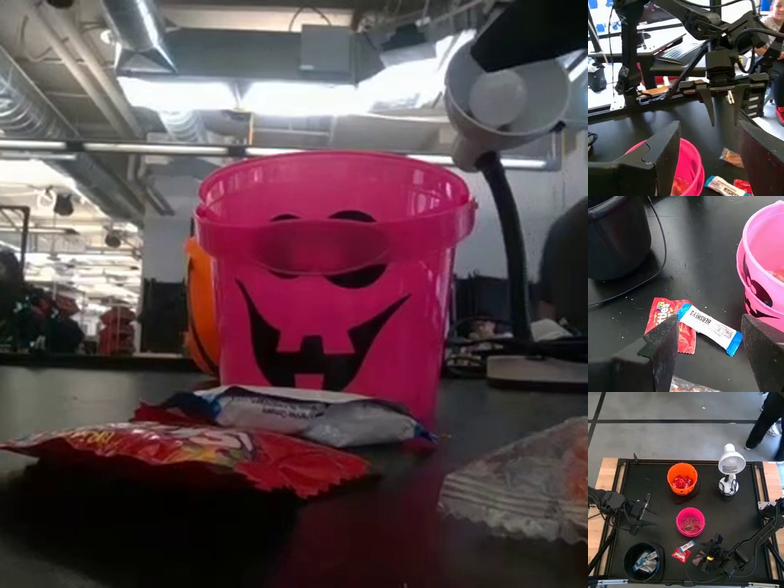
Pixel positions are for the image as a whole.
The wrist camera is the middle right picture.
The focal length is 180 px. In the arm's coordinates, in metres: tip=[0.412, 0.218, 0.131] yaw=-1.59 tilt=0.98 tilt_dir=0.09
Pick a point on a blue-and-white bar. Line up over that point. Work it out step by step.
Blue-and-white bar: pixel (711, 328)
Going straight down, the gripper lands at: (720, 369)
Gap right in the image ~ -0.009 m
Gap up in the image ~ 0.049 m
Image right, in the arm's axes = (cos(yaw), sin(yaw)) = (cos(-1.59), sin(-1.59)) = (-0.019, -1.000)
Image up, in the arm's axes = (-sin(yaw), cos(yaw)) = (1.000, -0.019)
Move = gap right * image right + gap up * image up = -0.009 * (-0.019, -1.000) + 0.049 * (1.000, -0.019) = (0.049, 0.008) m
Goal = tip + move = (0.412, 0.218) + (0.049, 0.008) = (0.461, 0.226) m
Distance to move = sqrt(0.049**2 + 0.008**2) = 0.050 m
Already lined up (within 0.02 m)? 0.050 >= 0.02, so no
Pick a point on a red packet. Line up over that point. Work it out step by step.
Red packet: pixel (655, 315)
Going straight down, the gripper lands at: (720, 369)
Gap right in the image ~ -0.089 m
Gap up in the image ~ 0.076 m
Image right, in the arm's axes = (cos(yaw), sin(yaw)) = (cos(-1.59), sin(-1.59)) = (-0.019, -1.000)
Image up, in the arm's axes = (-sin(yaw), cos(yaw)) = (1.000, -0.019)
Move = gap right * image right + gap up * image up = -0.089 * (-0.019, -1.000) + 0.076 * (1.000, -0.019) = (0.078, 0.088) m
Goal = tip + move = (0.412, 0.218) + (0.078, 0.088) = (0.490, 0.306) m
Distance to move = sqrt(0.078**2 + 0.088**2) = 0.118 m
Already lined up (within 0.02 m)? 0.118 >= 0.02, so no
